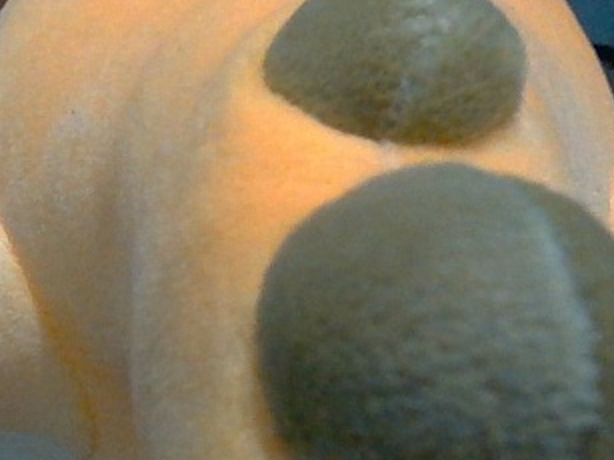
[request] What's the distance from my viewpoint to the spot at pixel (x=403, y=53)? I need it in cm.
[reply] 5.7 centimetres
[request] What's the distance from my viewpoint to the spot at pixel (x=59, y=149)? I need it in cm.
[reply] 10.1 centimetres
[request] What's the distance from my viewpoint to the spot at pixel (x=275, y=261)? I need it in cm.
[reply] 5.2 centimetres
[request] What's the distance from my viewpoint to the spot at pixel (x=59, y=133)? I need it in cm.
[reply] 10.2 centimetres
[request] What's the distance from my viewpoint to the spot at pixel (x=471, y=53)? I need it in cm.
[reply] 5.8 centimetres
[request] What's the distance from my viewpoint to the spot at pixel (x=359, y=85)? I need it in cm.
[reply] 5.7 centimetres
